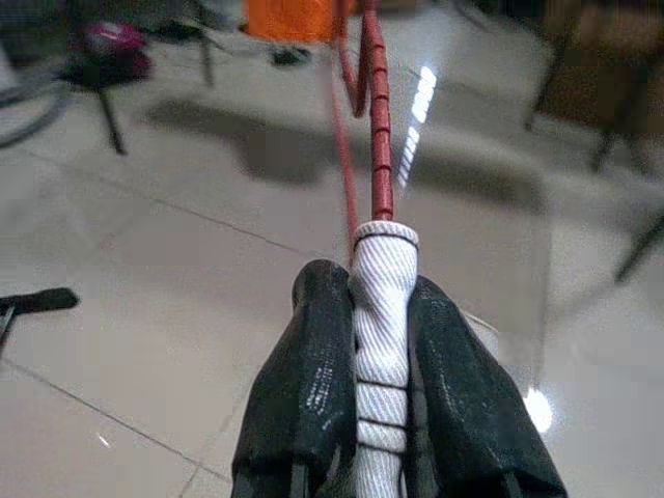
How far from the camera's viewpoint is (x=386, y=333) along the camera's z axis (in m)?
0.07

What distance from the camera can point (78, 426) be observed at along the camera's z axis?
810mm

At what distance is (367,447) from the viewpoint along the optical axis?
2.62 inches

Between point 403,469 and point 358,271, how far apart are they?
1.35 inches

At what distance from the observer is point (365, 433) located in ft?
0.22

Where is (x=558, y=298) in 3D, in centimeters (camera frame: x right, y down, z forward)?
(57.1, 12.6, 106.9)

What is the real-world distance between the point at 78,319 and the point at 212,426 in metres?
0.42

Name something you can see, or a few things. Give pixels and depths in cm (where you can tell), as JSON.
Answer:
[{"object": "white cloth", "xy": [383, 281], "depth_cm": 7.8}, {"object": "red hanger", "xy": [376, 125]}]

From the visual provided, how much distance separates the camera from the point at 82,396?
0.85 m

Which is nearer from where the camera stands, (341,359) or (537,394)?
(341,359)

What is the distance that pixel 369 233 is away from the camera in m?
0.09

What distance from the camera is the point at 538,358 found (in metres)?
0.96

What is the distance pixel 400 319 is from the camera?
0.244ft

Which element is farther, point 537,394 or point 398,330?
point 537,394

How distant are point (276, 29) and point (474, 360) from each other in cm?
93.4

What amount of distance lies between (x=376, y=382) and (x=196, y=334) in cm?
95.1

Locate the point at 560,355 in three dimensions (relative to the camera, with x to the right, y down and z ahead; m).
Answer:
(0.521, 0.246, 0.966)

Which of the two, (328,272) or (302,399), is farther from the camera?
(328,272)
